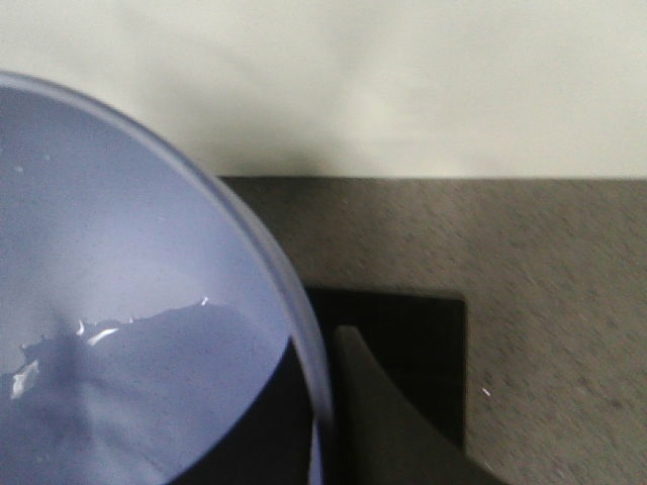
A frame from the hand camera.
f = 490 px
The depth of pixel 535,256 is 37 cm.
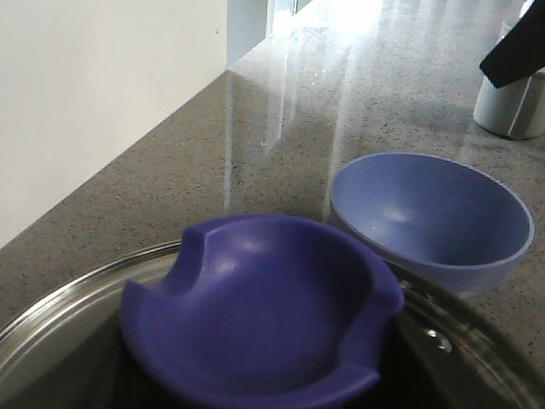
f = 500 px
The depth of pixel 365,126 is 63 cm.
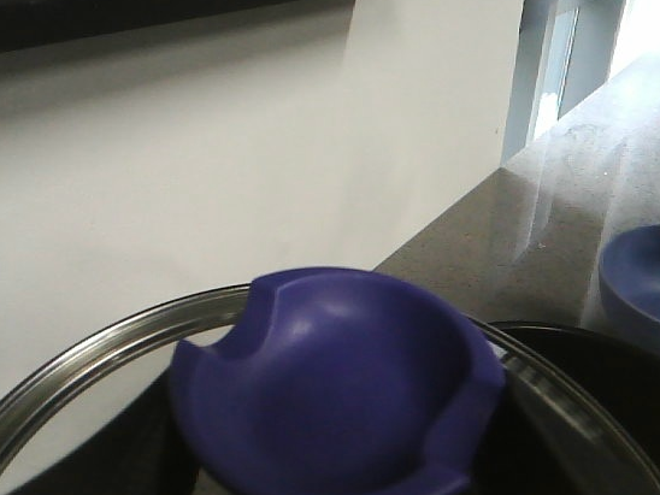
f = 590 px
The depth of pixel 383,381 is 11 cm.
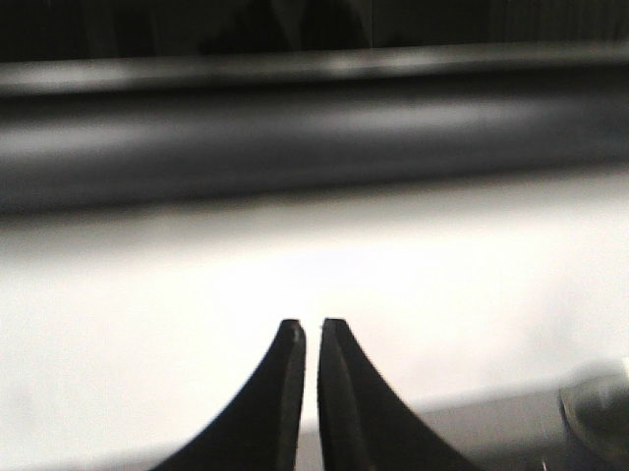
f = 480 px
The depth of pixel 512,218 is 56 cm.
